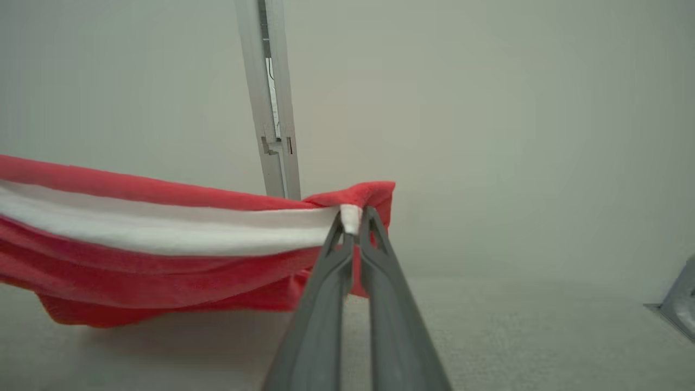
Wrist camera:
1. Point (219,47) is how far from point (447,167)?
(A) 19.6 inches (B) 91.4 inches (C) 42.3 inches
A
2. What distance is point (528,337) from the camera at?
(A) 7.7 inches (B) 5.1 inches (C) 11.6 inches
C
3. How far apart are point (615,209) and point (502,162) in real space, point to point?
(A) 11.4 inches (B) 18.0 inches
A
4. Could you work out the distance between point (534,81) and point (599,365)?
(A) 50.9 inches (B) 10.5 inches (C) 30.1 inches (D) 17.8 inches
D
